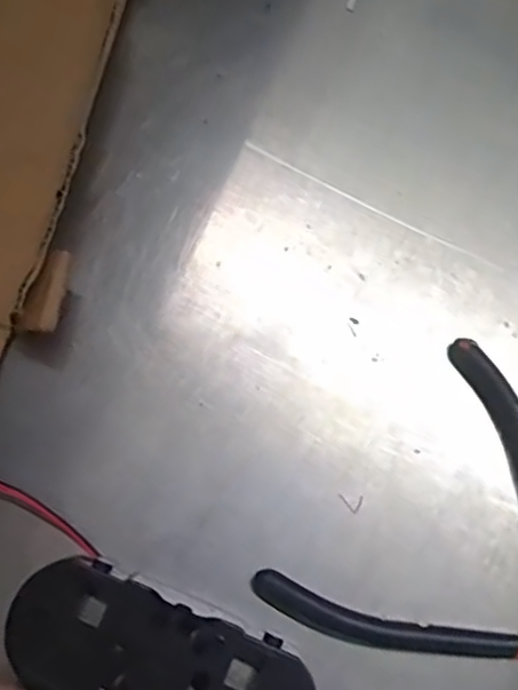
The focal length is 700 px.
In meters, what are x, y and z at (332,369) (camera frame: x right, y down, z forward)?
(0.032, 0.010, 0.302)

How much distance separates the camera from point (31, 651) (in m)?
0.26

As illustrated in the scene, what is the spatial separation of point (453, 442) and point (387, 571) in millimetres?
59

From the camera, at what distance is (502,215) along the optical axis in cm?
32.2

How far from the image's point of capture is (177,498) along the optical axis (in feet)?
0.95

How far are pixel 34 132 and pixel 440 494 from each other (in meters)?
0.37

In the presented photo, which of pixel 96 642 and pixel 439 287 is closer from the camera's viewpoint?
pixel 96 642

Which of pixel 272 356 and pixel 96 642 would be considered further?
pixel 272 356

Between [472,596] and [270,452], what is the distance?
0.320 ft

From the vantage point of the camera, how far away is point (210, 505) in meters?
0.29

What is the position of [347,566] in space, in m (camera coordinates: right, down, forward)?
(0.035, 0.087, 0.279)

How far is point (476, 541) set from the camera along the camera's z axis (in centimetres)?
28.3

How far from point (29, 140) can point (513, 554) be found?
40.5 centimetres

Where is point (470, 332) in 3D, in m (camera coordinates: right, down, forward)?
(0.093, -0.006, 0.305)

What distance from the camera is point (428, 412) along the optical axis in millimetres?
297

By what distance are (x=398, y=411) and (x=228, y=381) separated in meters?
0.07

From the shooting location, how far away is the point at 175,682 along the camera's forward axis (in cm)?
25.9

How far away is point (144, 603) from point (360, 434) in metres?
0.11

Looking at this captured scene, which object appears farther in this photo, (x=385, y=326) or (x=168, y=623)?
(x=385, y=326)

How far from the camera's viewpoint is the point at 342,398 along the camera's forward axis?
29.7cm

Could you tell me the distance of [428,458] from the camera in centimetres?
29.1
